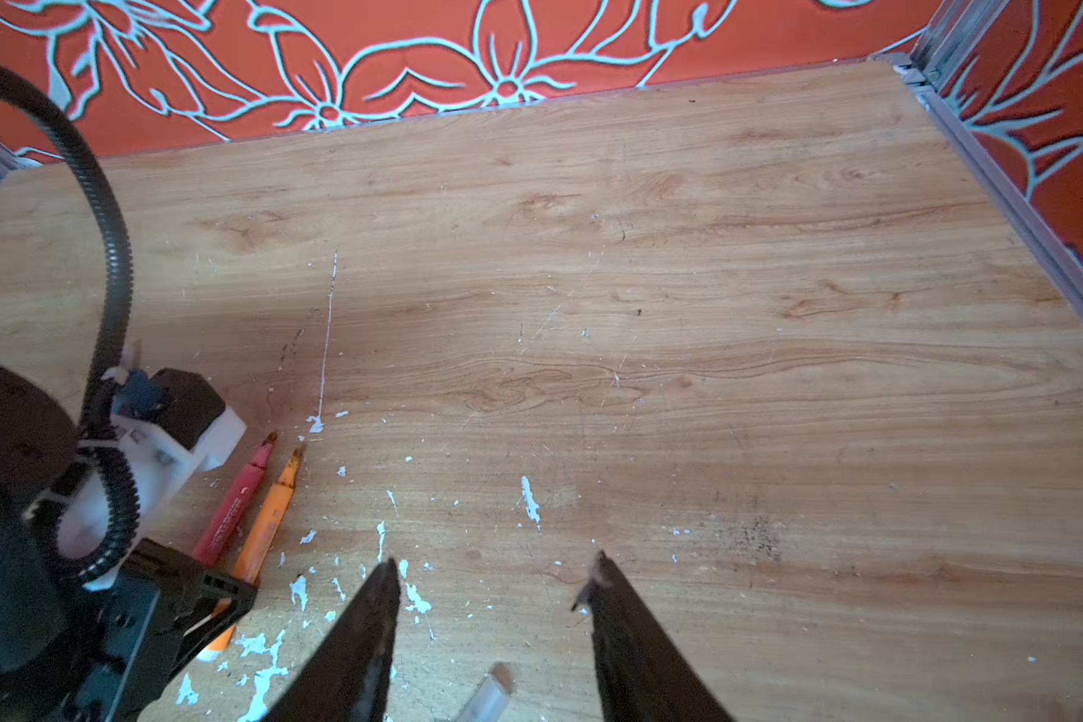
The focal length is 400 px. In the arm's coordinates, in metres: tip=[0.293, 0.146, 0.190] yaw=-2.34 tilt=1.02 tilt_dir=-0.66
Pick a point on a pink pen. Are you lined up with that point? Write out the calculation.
Pink pen: pixel (240, 492)
Going straight down, the gripper lands at: (544, 598)
Offset right in the image ≈ -0.210 m
Offset up in the image ≈ 0.064 m
Image right, in the arm's axes = (cos(yaw), sin(yaw)) = (cos(-2.34), sin(-2.34)) = (-0.696, -0.718)
Image up, in the arm's axes = (-sin(yaw), cos(yaw)) = (0.718, -0.696)
Move = offset right * image right + offset up * image up = -0.210 * (-0.696, -0.718) + 0.064 * (0.718, -0.696) = (0.192, 0.106) m
New position = tip + move = (0.293, 0.146) + (0.192, 0.106) = (0.485, 0.252) m
Length of the move = sqrt(0.192^2 + 0.106^2) = 0.219 m
Lined up (within 0.02 m)? 0.219 >= 0.02, so no
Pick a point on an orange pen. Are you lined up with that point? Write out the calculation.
Orange pen: pixel (261, 535)
Going straight down, the gripper lands at: (544, 598)
Offset right in the image ≈ -0.190 m
Offset up in the image ≈ 0.038 m
Image right, in the arm's axes = (cos(yaw), sin(yaw)) = (cos(-2.34), sin(-2.34)) = (-0.696, -0.718)
Image up, in the arm's axes = (-sin(yaw), cos(yaw)) = (0.718, -0.696)
Move = offset right * image right + offset up * image up = -0.190 * (-0.696, -0.718) + 0.038 * (0.718, -0.696) = (0.160, 0.110) m
New position = tip + move = (0.293, 0.146) + (0.160, 0.110) = (0.453, 0.256) m
Length of the move = sqrt(0.160^2 + 0.110^2) = 0.194 m
Lined up (within 0.02 m)? 0.194 >= 0.02, so no
